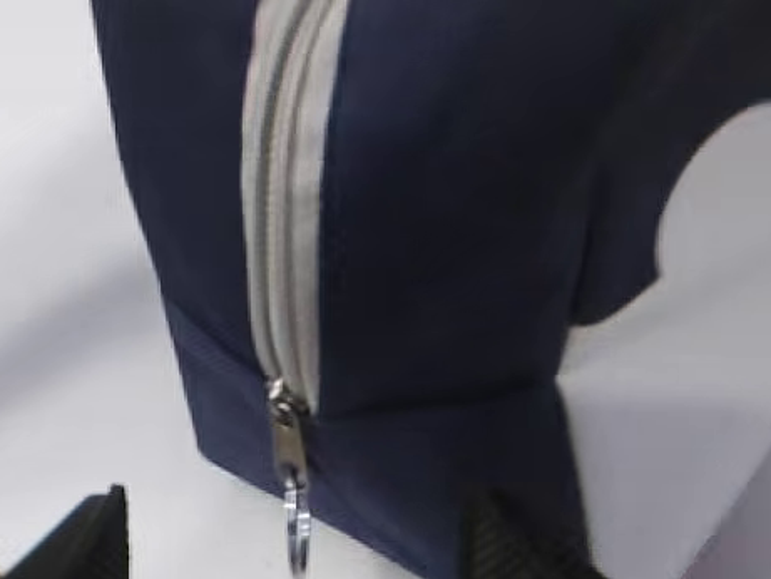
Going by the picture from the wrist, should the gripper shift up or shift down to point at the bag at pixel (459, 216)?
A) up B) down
A

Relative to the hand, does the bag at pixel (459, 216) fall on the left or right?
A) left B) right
B

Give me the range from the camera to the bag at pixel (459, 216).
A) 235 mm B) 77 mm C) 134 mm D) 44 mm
C

